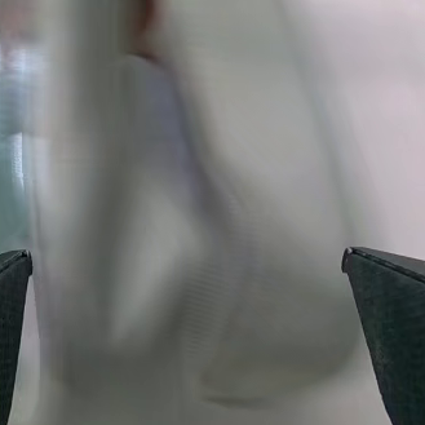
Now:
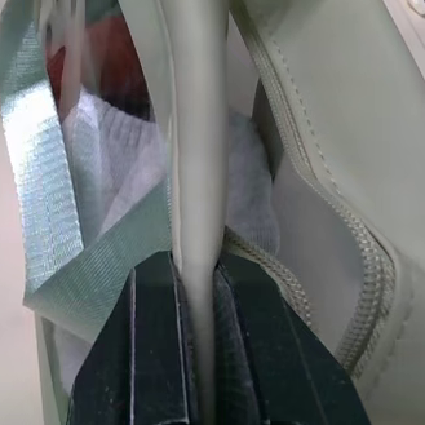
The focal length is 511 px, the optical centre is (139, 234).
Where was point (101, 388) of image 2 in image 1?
on the gripper
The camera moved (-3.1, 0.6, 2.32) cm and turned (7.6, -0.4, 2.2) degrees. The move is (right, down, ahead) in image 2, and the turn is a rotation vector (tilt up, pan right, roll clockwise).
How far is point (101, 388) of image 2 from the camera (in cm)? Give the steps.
In image 1: it moves with the camera, so can't triangulate
Estimated depth ≈ 6.4 cm
